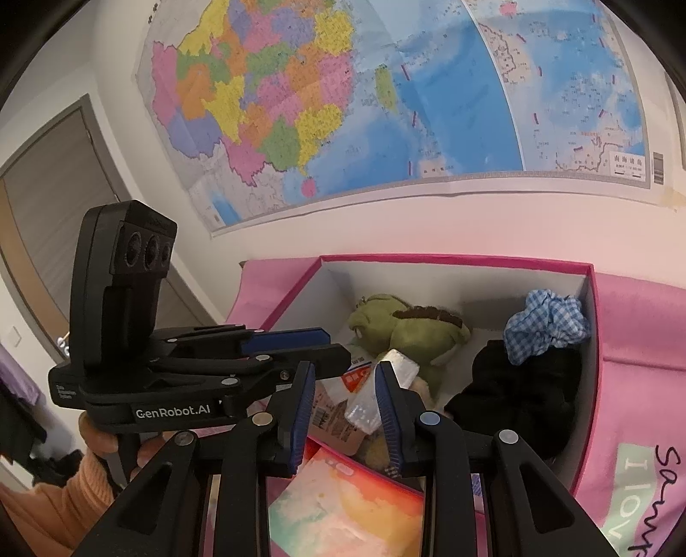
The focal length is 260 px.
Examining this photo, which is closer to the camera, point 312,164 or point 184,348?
point 184,348

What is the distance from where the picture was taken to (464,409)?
0.148 meters

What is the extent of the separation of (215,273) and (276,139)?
29.98 inches

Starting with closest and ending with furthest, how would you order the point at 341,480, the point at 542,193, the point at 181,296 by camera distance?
the point at 341,480
the point at 542,193
the point at 181,296

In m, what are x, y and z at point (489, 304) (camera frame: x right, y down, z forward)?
(0.128, 0.006, 0.208)

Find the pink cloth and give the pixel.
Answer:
(635, 484)

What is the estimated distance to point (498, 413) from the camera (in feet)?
0.447

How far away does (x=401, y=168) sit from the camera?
24.6 centimetres

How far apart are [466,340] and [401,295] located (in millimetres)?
96

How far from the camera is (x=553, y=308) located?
0.443 ft

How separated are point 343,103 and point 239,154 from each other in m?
0.241

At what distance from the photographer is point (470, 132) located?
0.578ft

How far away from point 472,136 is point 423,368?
0.675 feet

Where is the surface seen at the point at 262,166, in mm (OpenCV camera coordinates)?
(-130, -209, 365)

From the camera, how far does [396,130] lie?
0.216 metres

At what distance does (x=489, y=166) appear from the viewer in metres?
0.188

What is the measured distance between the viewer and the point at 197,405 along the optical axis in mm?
73

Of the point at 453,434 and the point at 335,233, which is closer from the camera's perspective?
the point at 453,434
